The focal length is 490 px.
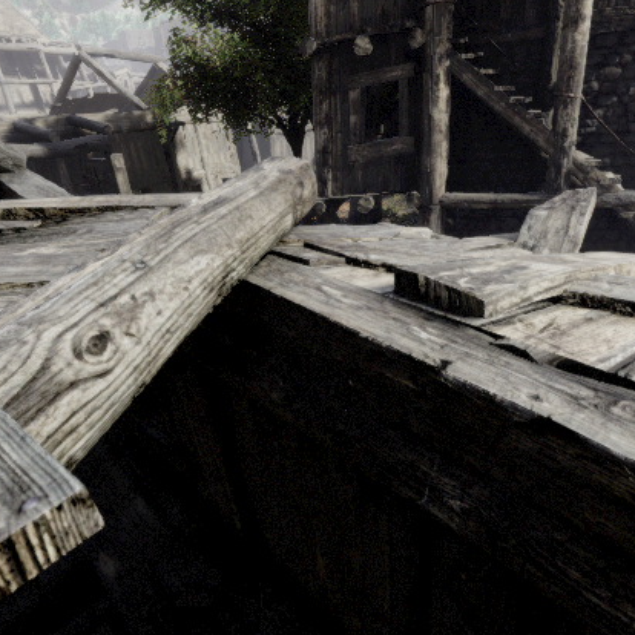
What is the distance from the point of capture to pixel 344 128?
34.1ft

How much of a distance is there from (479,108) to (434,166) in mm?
2644

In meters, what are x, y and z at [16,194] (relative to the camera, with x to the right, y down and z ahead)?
(-3.21, -1.28, 5.45)

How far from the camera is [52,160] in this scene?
64.2 feet

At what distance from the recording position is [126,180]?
12140 mm

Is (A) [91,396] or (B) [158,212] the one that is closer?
(A) [91,396]

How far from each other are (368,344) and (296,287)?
23.2 inches

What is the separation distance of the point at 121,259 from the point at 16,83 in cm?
4522

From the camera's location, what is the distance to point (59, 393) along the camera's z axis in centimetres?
121

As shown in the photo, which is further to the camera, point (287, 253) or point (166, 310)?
point (287, 253)

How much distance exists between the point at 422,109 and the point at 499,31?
2.91m

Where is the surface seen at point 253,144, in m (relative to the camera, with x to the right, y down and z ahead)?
(-3.86, -10.31, 31.47)

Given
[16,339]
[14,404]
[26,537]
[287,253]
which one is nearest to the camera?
[26,537]

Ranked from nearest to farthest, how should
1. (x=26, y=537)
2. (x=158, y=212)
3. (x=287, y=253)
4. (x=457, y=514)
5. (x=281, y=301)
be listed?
1. (x=26, y=537)
2. (x=457, y=514)
3. (x=281, y=301)
4. (x=287, y=253)
5. (x=158, y=212)

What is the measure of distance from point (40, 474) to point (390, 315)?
63.9 inches

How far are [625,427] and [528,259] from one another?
1546 mm

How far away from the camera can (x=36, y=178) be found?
229 inches

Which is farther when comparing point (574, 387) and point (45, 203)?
point (45, 203)

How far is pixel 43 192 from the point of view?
531 cm

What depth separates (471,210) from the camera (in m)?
12.2

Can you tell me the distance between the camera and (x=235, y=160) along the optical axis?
30209 mm

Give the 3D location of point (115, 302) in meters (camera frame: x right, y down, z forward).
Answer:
(-0.61, -0.04, 1.51)

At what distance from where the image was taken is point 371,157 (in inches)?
408
